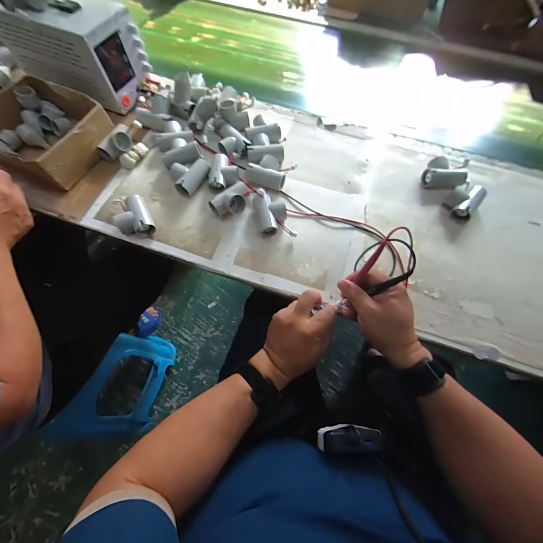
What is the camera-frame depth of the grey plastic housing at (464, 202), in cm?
49.9
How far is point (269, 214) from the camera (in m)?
0.457
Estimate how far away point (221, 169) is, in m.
0.498
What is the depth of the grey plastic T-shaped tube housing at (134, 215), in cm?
47.3
